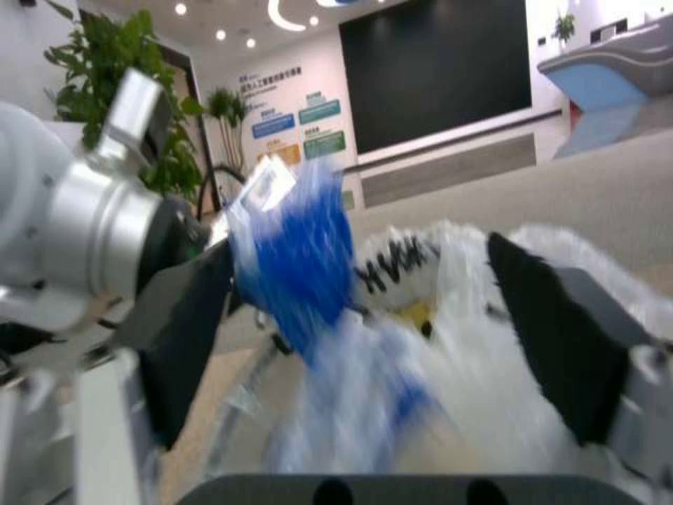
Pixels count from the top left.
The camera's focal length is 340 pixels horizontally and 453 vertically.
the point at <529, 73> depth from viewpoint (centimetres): 517
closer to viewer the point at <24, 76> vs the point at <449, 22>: point at <24, 76>
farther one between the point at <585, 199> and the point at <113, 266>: point at <585, 199>
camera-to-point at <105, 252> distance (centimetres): 20
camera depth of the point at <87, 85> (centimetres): 243
